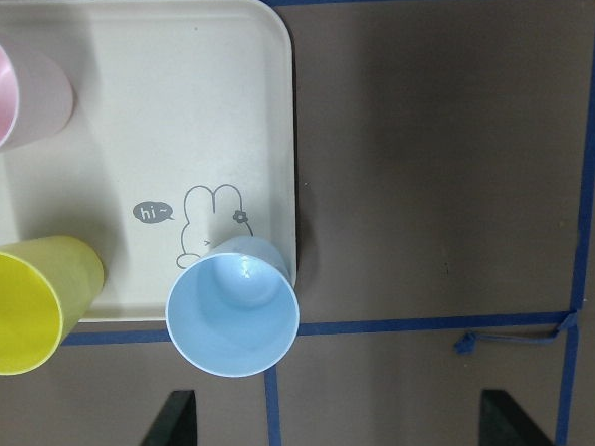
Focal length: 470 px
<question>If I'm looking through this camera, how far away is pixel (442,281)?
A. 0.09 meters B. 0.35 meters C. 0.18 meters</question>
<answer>B.</answer>
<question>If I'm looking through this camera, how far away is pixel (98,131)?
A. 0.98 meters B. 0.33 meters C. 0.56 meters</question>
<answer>B.</answer>
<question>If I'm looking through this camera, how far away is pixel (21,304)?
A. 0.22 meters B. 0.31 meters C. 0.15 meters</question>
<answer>B.</answer>
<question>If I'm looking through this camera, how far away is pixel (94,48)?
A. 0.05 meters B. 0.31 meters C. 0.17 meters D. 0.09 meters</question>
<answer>B.</answer>
